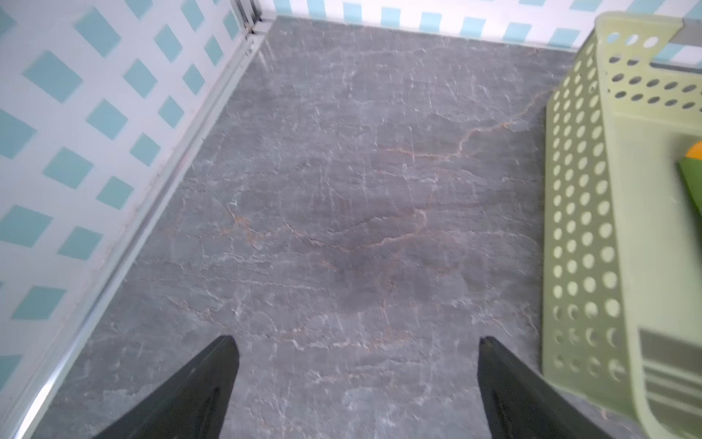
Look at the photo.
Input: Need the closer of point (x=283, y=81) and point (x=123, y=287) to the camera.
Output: Comparing point (x=283, y=81) and point (x=123, y=287), the smaller distance from the camera belongs to point (x=123, y=287).
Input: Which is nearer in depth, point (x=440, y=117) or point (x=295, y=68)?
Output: Of point (x=295, y=68) and point (x=440, y=117), the one nearer the lens is point (x=440, y=117).
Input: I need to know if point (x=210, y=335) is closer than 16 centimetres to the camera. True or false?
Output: false
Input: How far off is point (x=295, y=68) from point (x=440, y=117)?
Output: In the real scene, point (x=440, y=117) and point (x=295, y=68) are separated by 20.1 centimetres, point to point.
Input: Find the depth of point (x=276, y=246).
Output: Point (x=276, y=246) has a depth from the camera of 23.8 centimetres.
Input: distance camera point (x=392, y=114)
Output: The estimated depth of point (x=392, y=114) from the camera is 29.0 centimetres.
